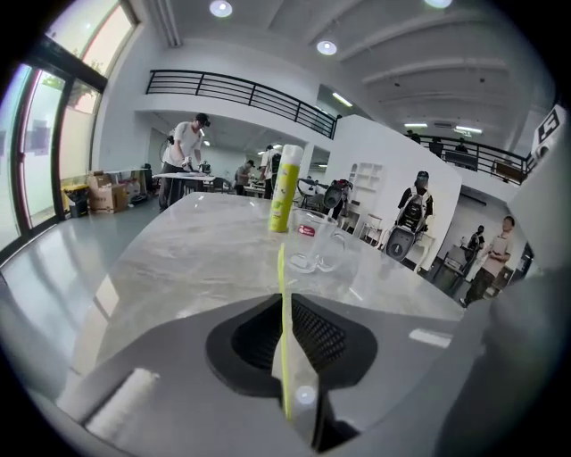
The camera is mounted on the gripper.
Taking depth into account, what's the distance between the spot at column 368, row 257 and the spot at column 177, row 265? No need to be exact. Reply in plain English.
Around 45 centimetres.

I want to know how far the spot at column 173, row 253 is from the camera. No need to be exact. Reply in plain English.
I'd say 19 centimetres.

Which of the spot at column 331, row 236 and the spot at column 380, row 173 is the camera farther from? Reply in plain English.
The spot at column 380, row 173, it's more distant.

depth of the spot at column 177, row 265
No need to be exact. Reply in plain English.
The spot at column 177, row 265 sits about 17 centimetres away.

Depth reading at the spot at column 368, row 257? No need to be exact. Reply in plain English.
Approximately 36 centimetres.

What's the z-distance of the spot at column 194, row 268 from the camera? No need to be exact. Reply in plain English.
Around 18 centimetres.

